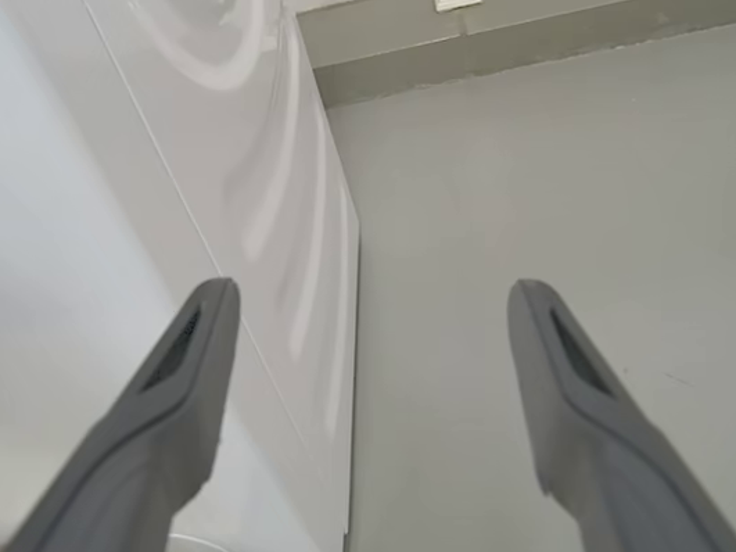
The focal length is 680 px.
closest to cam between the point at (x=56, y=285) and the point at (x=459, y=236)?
the point at (x=56, y=285)

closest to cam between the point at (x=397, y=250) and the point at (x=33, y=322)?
the point at (x=33, y=322)

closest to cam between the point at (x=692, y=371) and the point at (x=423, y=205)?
the point at (x=692, y=371)

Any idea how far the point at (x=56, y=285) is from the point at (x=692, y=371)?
about 0.477 metres

